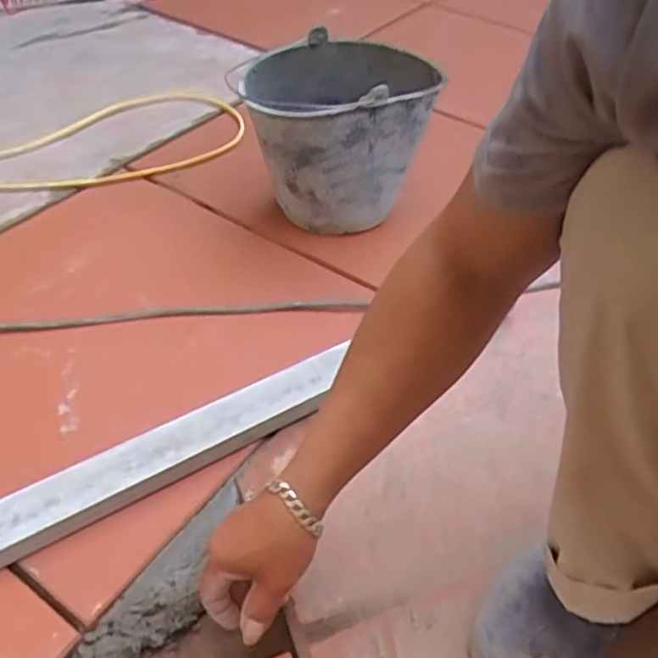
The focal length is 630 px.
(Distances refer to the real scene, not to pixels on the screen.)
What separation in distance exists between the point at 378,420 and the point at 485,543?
22.6 centimetres

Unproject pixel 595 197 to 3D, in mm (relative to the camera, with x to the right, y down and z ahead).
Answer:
(118, -58, 279)

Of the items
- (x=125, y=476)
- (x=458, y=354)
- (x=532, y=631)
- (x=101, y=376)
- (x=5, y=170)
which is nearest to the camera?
(x=458, y=354)

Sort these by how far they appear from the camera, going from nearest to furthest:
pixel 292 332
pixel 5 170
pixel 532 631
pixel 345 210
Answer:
pixel 532 631
pixel 292 332
pixel 345 210
pixel 5 170

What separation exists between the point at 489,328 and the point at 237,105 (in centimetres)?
94.9

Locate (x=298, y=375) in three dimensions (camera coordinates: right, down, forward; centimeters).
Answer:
(-3.4, 5.1, 69.2)

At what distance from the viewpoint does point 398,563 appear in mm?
582

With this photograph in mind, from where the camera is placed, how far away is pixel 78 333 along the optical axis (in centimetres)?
74.5

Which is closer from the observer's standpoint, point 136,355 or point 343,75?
point 136,355

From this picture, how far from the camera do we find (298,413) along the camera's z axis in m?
0.68

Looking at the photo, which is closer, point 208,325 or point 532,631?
point 532,631

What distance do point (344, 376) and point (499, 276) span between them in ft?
0.41

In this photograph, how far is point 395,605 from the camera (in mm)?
550

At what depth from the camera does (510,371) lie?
75.2cm

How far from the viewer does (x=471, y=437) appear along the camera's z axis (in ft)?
2.25

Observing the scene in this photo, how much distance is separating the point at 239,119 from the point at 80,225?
1.264 feet

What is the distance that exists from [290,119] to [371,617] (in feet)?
1.90

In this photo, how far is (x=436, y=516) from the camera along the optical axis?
2.046ft

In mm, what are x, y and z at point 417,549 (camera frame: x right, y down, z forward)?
(83, 208, 594)

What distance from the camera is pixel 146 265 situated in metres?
0.93

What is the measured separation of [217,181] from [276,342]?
38.3 cm

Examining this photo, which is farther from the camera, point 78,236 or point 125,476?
point 78,236

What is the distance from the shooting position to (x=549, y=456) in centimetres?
68.2
